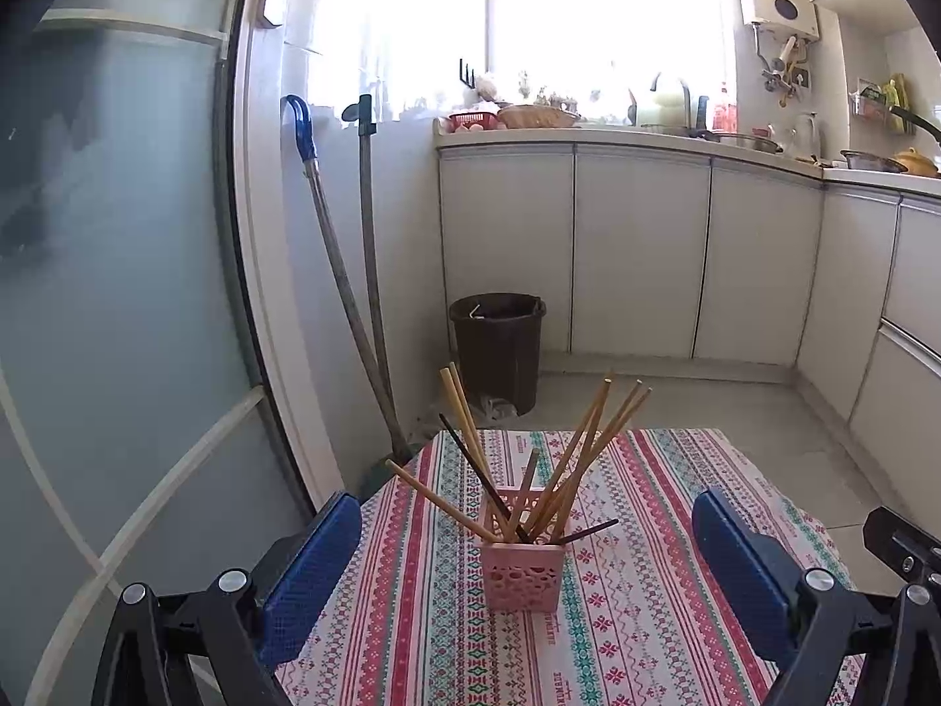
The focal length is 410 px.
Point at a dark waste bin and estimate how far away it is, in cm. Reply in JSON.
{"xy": [497, 328], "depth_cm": 99.6}
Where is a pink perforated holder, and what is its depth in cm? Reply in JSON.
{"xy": [523, 575], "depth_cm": 31.8}
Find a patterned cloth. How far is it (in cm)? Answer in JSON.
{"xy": [645, 677], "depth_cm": 27.6}
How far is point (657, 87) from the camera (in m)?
1.129
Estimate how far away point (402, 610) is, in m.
0.342
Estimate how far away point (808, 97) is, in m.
1.153
